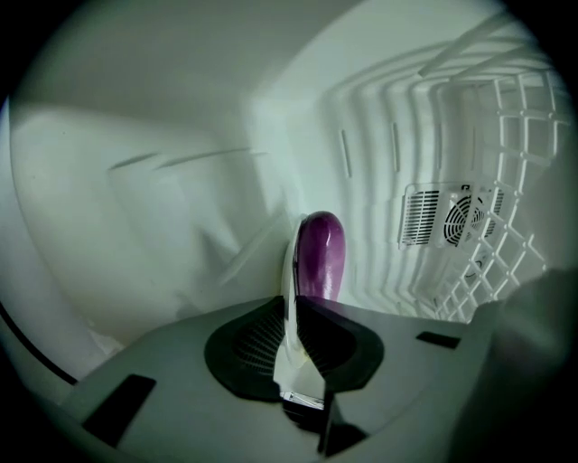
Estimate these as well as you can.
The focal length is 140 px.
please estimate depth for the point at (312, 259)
12.7 cm
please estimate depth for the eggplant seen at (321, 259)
12.7 cm
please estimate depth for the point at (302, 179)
18.3 cm
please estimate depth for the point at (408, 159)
12.4 cm
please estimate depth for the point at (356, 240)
20.9 cm
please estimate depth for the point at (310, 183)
18.4 cm
